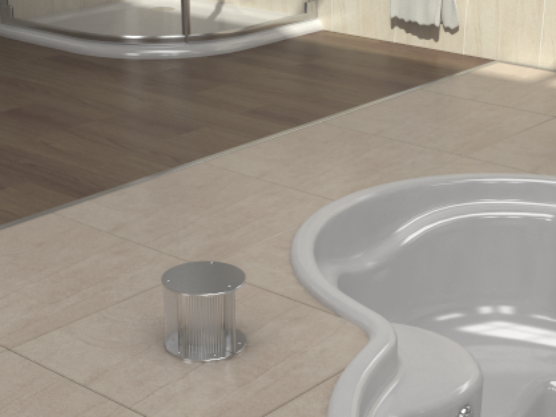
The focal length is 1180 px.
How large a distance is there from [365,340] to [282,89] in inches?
70.7

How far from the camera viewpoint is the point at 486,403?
2.72 metres

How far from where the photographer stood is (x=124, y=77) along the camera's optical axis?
397cm

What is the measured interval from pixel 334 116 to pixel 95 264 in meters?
1.25

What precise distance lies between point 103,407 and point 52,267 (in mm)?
607

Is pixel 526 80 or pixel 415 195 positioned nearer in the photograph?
pixel 415 195

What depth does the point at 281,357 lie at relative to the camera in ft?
6.82

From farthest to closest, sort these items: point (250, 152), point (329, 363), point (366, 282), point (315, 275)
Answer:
point (250, 152) → point (366, 282) → point (315, 275) → point (329, 363)

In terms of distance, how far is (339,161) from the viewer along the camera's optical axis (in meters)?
3.13

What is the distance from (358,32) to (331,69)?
21.6 inches

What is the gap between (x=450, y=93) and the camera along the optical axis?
12.4 feet

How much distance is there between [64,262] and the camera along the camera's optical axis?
248 cm

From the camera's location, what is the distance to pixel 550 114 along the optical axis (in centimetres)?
355

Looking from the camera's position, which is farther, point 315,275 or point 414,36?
point 414,36

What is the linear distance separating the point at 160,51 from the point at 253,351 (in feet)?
7.53

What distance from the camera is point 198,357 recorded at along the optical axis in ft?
6.79

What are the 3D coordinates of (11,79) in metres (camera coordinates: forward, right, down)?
(3.95, -0.89, -0.43)

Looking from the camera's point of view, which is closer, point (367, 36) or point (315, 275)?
point (315, 275)

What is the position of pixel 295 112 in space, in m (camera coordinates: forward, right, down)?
(3.57, 0.05, -0.29)

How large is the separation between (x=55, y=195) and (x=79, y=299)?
2.04 feet

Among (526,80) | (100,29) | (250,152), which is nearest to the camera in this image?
(250,152)

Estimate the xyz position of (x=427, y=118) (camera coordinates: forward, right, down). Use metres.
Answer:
(3.51, 0.44, -0.26)

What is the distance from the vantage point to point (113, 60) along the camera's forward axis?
4.20m
